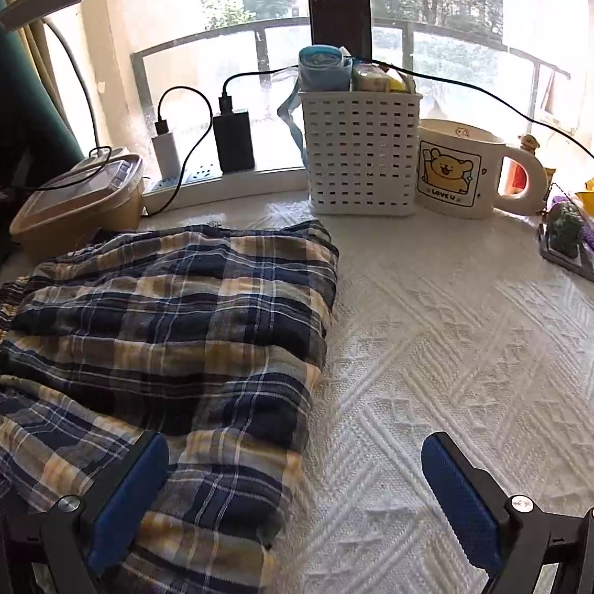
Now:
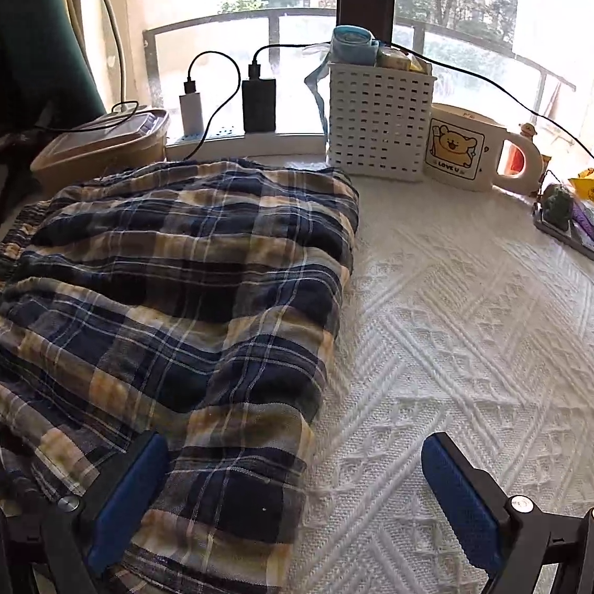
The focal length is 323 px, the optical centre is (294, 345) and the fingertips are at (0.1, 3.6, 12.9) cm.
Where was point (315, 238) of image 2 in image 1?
[276, 337]
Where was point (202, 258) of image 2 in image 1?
[159, 370]
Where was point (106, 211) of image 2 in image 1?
[70, 305]
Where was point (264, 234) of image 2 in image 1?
[220, 338]
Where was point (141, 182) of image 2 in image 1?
[107, 260]
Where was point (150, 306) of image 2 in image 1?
[117, 417]
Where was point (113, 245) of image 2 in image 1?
[77, 351]
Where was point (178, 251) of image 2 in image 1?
[135, 362]
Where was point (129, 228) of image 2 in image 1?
[89, 332]
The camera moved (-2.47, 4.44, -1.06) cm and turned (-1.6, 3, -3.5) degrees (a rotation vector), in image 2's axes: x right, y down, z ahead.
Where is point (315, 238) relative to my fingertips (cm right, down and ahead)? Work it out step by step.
Same point in image 1: (276, 337)
Lens distortion: small
Corrected for the turn = (276, 337) rotated by (1.6, -3, 3.5) degrees = (260, 326)
Parallax in y = 326 - 238 = 88 px
Pixels from centre = 326 - 345 = -19 px
Depth = (focal length * move down - pixels from centre * move ahead) / parallax = (323 * 4.44 - (-19) * (-1.06)) / 88 = (1434.12 - 20.14) / 88 = 1413.98 / 88 = 16.1 cm
Right of the camera ~ 1.1 cm
Down from the camera ~ -5.5 cm
From the fingertips = (right, down, depth) - fingertips = (1.1, -5.5, 16.1) - (0.1, 3.6, 12.9) = (1.0, -9.1, 3.2) cm
Between the fingers? no
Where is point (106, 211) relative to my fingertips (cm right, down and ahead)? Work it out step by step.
Same point in image 1: (70, 305)
Lens distortion: too large to triangulate
Depth by eye ~ 15.4 cm
Right of the camera ~ -11.0 cm
Down from the camera ~ -7.8 cm
From the fingertips = (right, down, depth) - fingertips = (-11.0, -7.8, 15.4) - (0.1, 3.6, 12.9) = (-11.1, -11.4, 2.5) cm
Between the fingers? no
